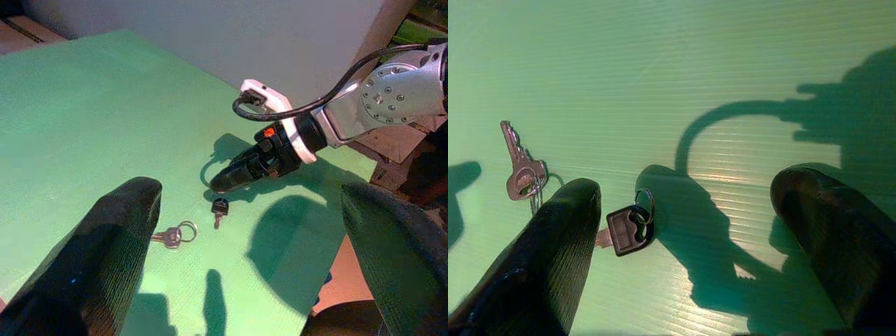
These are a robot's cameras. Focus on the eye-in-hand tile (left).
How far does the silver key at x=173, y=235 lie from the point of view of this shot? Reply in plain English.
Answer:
Approximately 0.304 meters.
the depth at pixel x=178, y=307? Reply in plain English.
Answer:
Roughly 0.258 meters from the viewpoint.
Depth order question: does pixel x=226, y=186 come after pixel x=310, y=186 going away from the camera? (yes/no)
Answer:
No.
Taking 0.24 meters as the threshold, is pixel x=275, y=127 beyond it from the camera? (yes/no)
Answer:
Yes.
